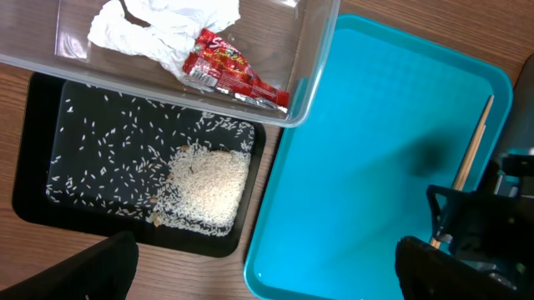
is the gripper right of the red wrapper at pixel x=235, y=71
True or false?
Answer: true
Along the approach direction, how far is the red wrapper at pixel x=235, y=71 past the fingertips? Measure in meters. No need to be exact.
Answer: 0.27
